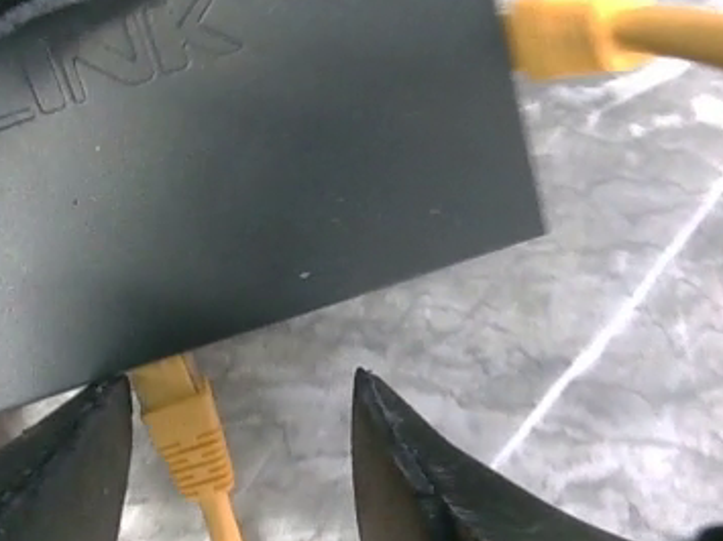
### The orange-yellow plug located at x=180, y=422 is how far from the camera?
149 mm

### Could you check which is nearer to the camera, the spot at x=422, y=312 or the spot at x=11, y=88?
The spot at x=11, y=88

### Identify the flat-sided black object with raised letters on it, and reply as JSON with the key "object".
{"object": "black box-shaped device"}

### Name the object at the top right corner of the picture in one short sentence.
It is an orange-yellow cable with a plug on its end.

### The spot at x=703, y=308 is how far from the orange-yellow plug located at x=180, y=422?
113 mm

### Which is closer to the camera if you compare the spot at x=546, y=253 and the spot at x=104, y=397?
The spot at x=104, y=397

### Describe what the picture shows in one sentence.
A black box with raised lettering has orange-yellow cables plugged into it, above a grey marbled surface, with dark gripper fingers at the bottom edge.

